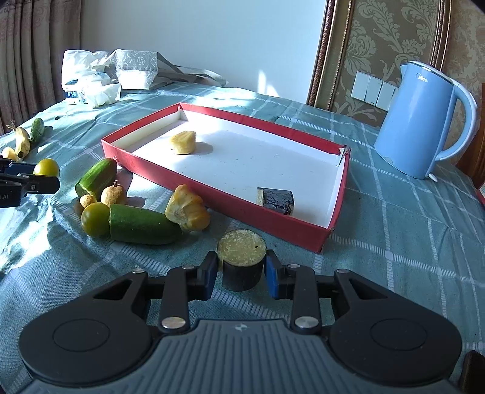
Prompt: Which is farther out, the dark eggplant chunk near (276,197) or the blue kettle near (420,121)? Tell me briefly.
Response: Looks like the blue kettle.

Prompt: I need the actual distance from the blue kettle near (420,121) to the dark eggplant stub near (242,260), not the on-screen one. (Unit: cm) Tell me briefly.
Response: Approximately 44.3cm.

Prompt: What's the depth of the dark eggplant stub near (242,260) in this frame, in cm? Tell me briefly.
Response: Around 13.0cm.

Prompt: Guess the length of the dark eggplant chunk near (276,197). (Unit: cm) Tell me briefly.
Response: 3.6cm, roughly.

